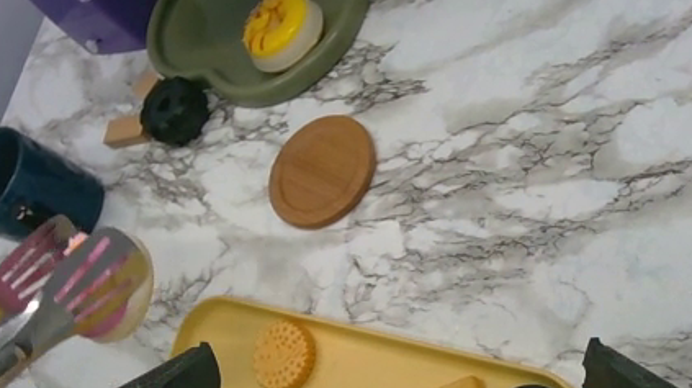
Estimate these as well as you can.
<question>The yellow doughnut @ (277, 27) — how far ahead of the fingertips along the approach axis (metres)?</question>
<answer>0.395 metres.</answer>
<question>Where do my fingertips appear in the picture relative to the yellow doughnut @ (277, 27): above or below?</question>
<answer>Below.</answer>
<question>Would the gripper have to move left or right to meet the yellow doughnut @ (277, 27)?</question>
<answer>Left.</answer>
